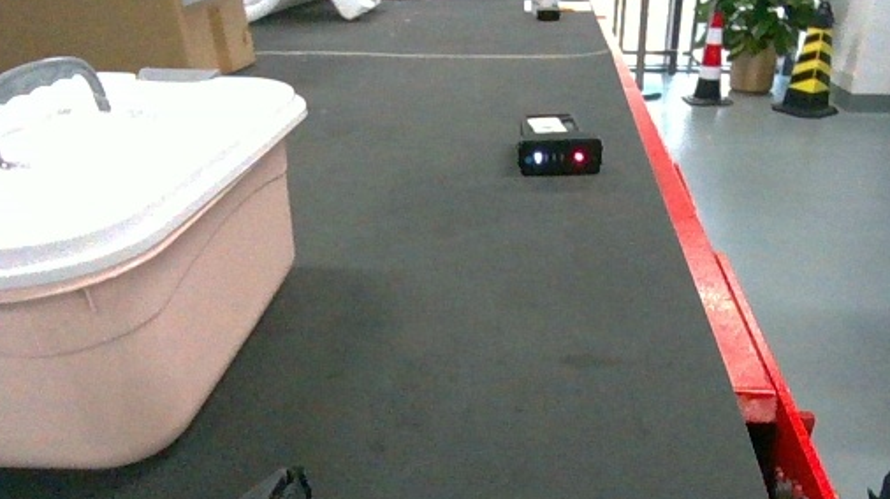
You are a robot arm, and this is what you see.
does the tool need to go right to center on the box at [108, 350]
Yes or no? Answer: no
In the direction the gripper is pointing, how far off is the box at [108, 350]? Answer: 217 millimetres
